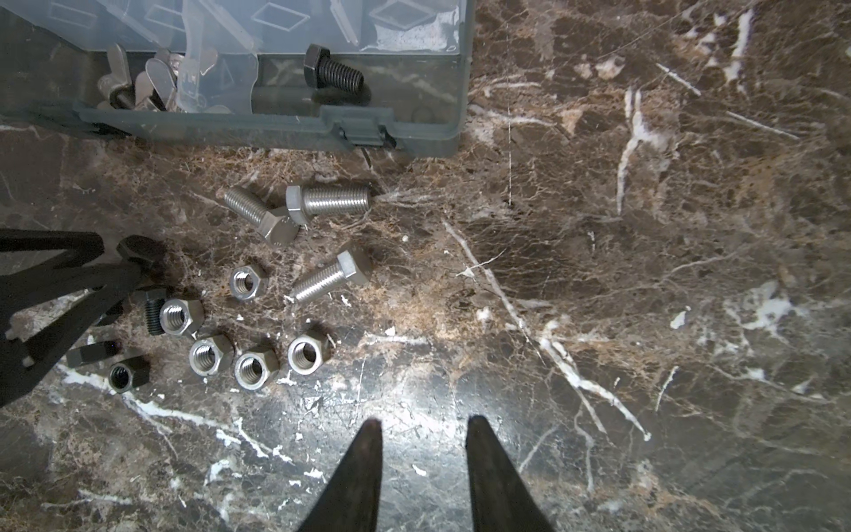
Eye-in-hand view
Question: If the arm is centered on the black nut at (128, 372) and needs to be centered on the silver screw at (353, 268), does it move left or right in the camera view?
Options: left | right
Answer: right

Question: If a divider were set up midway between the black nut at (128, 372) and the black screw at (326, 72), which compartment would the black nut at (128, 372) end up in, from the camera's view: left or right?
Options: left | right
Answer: left

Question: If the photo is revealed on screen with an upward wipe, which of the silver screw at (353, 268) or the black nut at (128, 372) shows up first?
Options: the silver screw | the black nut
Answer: the black nut

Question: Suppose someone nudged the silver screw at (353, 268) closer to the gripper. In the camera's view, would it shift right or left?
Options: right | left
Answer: right

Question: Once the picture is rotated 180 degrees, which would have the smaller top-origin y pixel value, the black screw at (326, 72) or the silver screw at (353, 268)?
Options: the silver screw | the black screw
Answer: the silver screw

